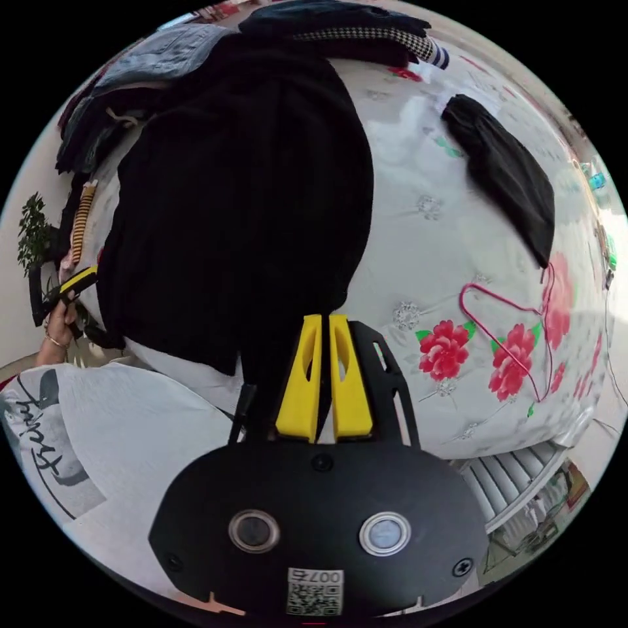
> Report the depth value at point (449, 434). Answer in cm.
Around 25.6 centimeters.
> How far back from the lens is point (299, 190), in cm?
Around 21.8 centimeters.
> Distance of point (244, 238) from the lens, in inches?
Around 9.2 inches.
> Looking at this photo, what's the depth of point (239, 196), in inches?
Around 8.6 inches.
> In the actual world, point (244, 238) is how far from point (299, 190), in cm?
Around 10.4 centimeters.
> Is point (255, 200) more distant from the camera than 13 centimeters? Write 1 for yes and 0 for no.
1
